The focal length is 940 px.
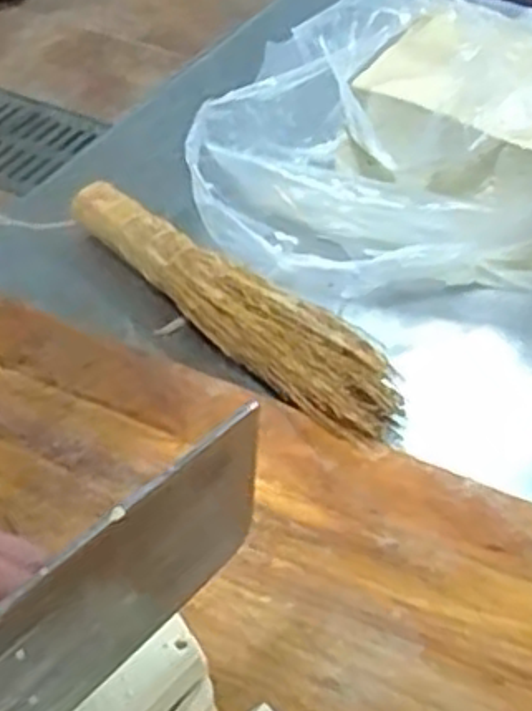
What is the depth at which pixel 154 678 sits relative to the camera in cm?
35.2

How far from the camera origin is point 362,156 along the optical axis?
65.7cm

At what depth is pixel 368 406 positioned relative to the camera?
1.587ft

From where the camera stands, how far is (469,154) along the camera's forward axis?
1.964ft

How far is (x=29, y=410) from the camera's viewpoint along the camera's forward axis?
50.1cm

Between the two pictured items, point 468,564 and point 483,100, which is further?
point 483,100

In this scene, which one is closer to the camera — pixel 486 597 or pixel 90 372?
pixel 486 597

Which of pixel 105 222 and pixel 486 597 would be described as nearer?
pixel 486 597

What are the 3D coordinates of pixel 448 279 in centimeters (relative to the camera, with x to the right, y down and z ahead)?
(12.0, -5.0, 60.5)

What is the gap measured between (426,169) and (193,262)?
0.178 m

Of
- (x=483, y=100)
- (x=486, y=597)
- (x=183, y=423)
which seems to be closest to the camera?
(x=486, y=597)

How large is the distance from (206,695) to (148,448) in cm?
14.6

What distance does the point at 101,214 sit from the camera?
604 mm

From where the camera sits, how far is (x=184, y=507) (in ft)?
0.995

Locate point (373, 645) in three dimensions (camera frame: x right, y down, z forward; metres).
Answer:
(0.047, 0.123, 0.403)

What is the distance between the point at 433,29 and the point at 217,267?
0.250 meters

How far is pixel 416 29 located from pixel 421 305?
0.209m

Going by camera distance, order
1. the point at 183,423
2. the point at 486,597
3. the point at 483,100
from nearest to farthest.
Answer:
the point at 486,597 → the point at 183,423 → the point at 483,100

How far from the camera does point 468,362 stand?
584 mm

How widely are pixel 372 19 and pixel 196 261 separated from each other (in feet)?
0.667

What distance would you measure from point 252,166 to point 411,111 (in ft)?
0.365

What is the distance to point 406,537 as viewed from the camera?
1.447ft

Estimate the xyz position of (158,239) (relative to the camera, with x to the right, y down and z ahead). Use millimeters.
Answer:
(-64, -71, 578)
